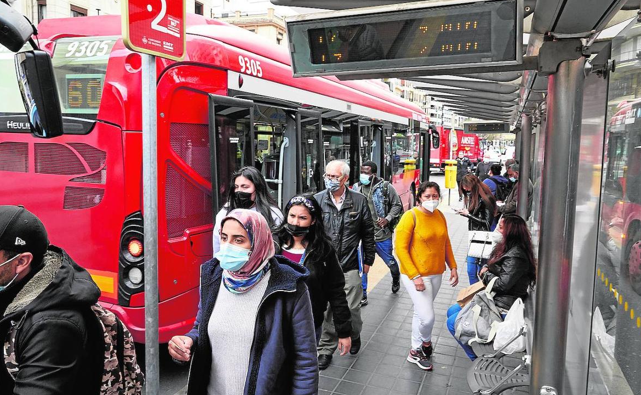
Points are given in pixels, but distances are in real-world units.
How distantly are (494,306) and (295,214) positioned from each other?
1.92 meters

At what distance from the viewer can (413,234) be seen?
5047mm

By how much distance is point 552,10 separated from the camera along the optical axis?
8.35 feet

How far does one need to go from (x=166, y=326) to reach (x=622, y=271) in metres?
3.57

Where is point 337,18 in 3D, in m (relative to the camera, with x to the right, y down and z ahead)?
(0.10, -1.07, 3.14)

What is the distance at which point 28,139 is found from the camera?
16.1 feet

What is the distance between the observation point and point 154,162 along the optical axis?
2.40 meters

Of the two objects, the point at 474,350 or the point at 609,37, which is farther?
the point at 474,350

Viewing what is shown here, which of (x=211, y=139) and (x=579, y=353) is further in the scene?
(x=211, y=139)

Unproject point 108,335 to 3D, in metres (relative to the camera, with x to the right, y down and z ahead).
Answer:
(-0.87, 0.57, 2.17)

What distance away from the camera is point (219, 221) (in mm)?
4621

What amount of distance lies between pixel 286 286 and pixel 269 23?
53058 millimetres

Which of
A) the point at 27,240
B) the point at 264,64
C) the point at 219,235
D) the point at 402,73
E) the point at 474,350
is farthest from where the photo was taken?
the point at 264,64

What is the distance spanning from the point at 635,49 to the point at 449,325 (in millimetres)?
2869

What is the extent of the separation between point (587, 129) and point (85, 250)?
425 cm

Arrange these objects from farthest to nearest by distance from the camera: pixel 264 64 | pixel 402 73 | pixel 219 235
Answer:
pixel 264 64, pixel 402 73, pixel 219 235

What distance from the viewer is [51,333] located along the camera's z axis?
1.88m

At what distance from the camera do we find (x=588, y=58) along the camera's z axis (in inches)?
123

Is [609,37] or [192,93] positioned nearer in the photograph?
[609,37]

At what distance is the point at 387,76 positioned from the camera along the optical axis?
3264mm

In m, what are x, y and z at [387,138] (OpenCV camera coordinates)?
(1.49, -1.33, 11.76)

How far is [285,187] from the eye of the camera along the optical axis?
6799mm

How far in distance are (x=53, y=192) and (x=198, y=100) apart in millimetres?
1549
